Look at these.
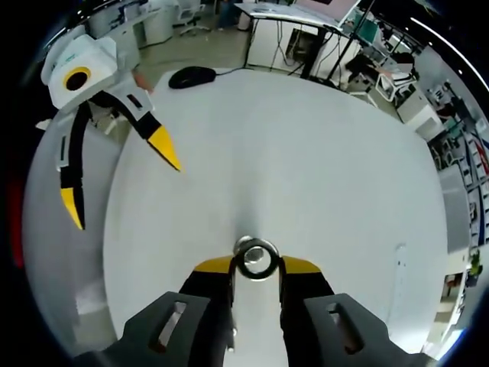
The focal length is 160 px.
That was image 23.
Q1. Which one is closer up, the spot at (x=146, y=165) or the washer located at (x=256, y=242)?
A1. the washer located at (x=256, y=242)

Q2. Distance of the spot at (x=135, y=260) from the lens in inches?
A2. approx. 6.8 in

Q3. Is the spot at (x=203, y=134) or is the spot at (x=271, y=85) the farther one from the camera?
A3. the spot at (x=271, y=85)

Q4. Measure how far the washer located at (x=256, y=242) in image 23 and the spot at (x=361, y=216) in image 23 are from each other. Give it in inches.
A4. approx. 9.1 in

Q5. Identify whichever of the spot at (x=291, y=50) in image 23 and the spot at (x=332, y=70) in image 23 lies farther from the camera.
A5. the spot at (x=291, y=50) in image 23

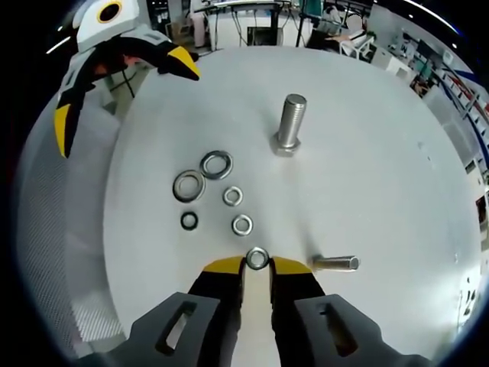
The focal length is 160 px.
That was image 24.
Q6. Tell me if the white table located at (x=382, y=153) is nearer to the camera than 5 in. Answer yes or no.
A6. no

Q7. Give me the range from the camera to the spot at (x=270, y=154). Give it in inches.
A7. approx. 6.8 in

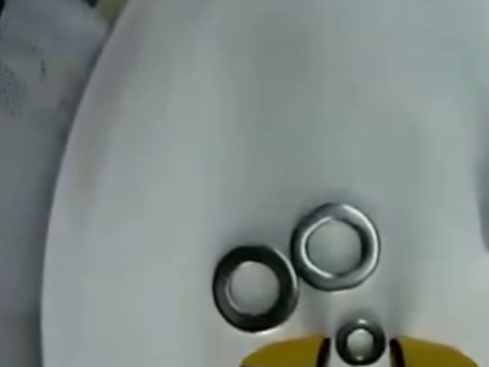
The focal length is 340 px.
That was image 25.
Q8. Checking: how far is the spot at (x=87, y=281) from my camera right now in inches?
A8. approx. 6.2 in

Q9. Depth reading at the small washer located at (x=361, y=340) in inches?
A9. approx. 4.5 in

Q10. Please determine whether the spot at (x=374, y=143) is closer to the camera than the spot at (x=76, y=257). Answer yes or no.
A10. yes

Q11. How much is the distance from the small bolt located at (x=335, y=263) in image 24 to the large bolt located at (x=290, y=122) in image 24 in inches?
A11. approx. 4.7 in

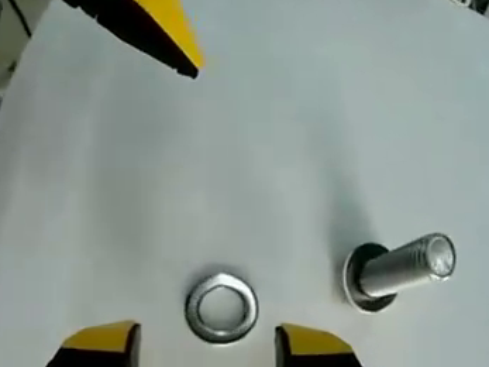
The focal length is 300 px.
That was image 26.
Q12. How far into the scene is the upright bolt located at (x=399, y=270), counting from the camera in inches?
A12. approx. 3.9 in

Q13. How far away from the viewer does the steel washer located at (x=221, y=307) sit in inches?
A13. approx. 5.1 in

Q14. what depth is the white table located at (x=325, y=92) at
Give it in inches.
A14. approx. 7.7 in

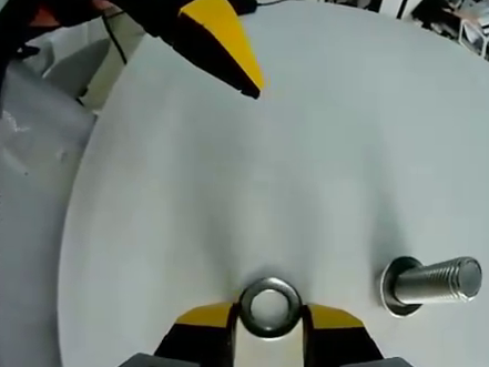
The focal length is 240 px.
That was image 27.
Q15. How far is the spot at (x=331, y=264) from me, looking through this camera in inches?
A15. approx. 4.7 in

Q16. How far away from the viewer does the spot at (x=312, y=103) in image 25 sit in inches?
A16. approx. 6.1 in

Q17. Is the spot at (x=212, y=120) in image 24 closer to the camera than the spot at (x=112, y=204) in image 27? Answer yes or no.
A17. no

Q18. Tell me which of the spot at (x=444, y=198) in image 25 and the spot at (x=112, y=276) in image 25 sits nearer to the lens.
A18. the spot at (x=444, y=198) in image 25

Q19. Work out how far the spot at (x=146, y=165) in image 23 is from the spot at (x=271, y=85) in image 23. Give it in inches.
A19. approx. 12.4 in

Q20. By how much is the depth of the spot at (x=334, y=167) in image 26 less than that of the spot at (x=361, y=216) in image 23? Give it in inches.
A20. 2.8 in

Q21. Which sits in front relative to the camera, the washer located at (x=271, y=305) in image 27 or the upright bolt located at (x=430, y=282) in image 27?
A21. the upright bolt

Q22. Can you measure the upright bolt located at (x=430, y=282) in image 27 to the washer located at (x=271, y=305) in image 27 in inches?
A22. approx. 3.2 in

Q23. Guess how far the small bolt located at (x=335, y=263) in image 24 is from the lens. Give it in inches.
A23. approx. 3.3 in

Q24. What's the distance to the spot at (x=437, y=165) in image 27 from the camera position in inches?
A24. approx. 5.6 in

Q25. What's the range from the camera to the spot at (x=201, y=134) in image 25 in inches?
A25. approx. 6.5 in

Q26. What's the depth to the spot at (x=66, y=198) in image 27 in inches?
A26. approx. 6.0 in

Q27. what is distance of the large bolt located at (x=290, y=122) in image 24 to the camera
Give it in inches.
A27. approx. 5.3 in

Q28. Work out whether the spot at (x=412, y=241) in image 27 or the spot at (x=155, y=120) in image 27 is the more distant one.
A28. the spot at (x=155, y=120) in image 27

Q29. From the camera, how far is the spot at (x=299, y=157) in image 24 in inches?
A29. approx. 6.7 in

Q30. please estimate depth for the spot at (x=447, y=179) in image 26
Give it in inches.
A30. approx. 7.1 in

